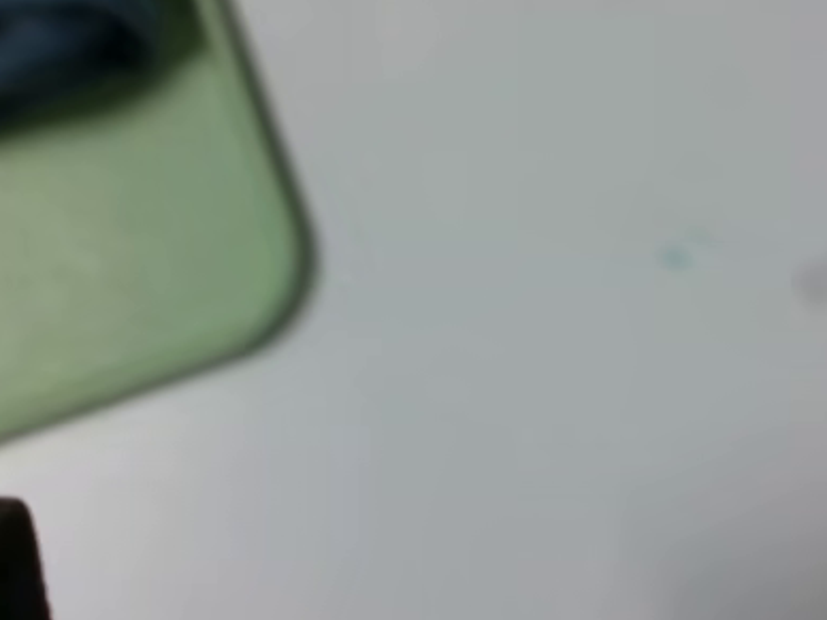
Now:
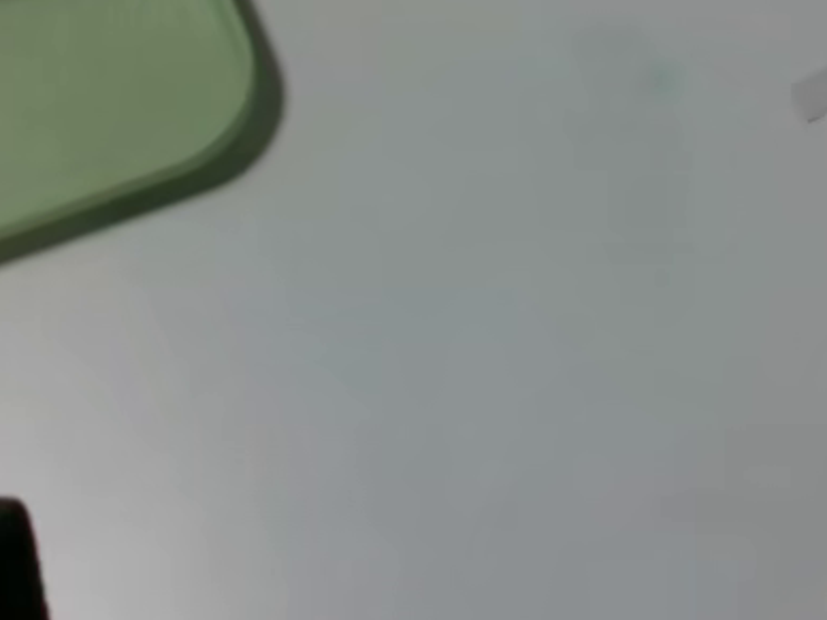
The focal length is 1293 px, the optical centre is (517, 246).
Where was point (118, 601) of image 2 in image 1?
out of view
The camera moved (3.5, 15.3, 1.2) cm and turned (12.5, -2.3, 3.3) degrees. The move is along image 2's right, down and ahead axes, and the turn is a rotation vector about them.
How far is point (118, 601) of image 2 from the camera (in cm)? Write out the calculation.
Match in image 1: out of view, so can't triangulate
Depth by eye: about 33.6 cm
